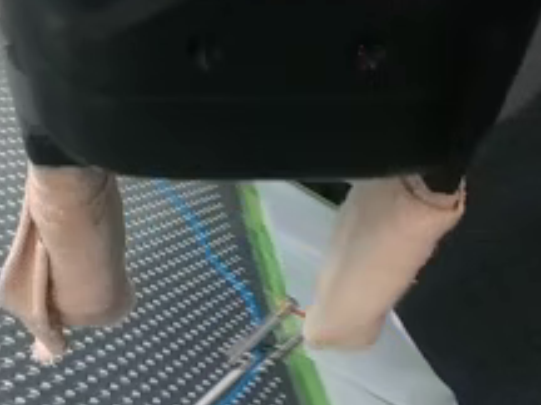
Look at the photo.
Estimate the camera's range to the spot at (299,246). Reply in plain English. The spot at (299,246) sits about 102.7 centimeters away.
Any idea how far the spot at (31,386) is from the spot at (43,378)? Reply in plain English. They're about 1.4 centimeters apart.
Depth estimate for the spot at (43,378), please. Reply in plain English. I'd estimate 51.0 centimeters.
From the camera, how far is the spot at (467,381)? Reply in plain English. The spot at (467,381) sits about 104.6 centimeters away.
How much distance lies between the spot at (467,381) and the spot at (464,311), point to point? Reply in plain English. My estimate is 10.1 centimeters.
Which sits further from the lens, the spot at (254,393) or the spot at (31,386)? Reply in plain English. The spot at (254,393) is farther.
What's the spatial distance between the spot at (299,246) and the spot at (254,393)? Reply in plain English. Around 36.8 centimeters.
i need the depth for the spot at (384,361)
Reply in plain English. Approximately 95.0 centimeters.
